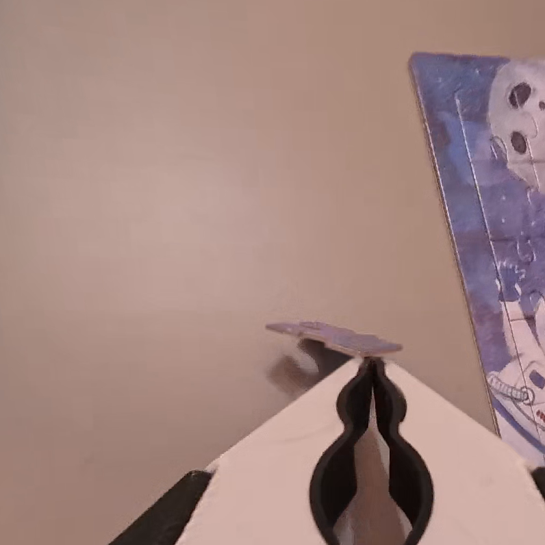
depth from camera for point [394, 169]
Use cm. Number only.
20.9
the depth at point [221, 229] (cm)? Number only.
19.1
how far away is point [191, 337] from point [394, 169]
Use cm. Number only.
9.5
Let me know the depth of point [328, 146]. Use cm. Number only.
20.9
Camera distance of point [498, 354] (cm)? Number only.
18.4
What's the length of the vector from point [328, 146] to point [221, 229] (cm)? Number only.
5.0
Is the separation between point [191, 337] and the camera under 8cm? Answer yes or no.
no
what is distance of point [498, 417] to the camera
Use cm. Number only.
17.4
